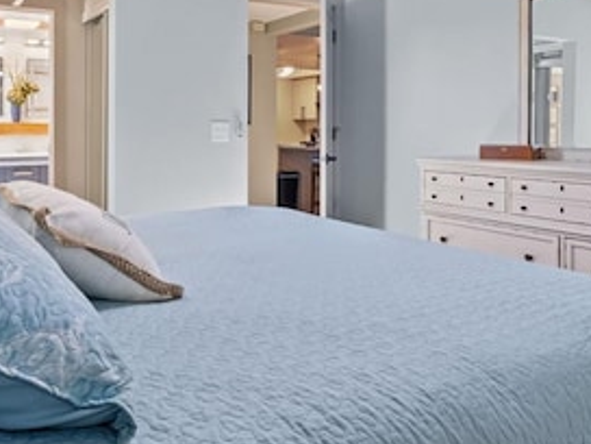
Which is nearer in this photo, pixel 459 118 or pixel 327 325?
pixel 327 325

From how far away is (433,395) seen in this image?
2.93 feet

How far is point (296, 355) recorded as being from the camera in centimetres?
99

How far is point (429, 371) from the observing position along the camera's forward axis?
949 millimetres

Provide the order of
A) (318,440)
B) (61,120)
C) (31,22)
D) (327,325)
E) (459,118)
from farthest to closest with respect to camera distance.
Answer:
(31,22) → (61,120) → (459,118) → (327,325) → (318,440)

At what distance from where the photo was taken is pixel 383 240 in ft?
6.39

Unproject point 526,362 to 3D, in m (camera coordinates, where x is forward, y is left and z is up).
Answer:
(1.01, -0.35, -0.21)

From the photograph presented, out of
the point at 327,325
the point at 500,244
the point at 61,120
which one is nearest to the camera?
the point at 327,325

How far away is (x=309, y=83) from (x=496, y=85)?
22.4ft

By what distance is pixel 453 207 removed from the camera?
11.6 feet

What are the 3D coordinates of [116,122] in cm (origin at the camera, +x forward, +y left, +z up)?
(385, 113, 63)

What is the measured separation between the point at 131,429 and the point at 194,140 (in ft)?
11.7

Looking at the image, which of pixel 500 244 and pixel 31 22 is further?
pixel 31 22

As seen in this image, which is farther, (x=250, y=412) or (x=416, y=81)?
(x=416, y=81)

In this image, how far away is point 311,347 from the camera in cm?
103

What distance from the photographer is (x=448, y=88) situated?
161 inches

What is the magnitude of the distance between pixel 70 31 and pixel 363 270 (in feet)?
14.8

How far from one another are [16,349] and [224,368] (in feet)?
1.05

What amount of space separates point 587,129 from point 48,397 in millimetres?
3222

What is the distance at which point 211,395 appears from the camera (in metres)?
0.84

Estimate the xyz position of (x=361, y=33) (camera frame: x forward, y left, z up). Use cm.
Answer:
(481, -52, 149)

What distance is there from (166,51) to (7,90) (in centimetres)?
375

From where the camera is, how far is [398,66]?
446cm
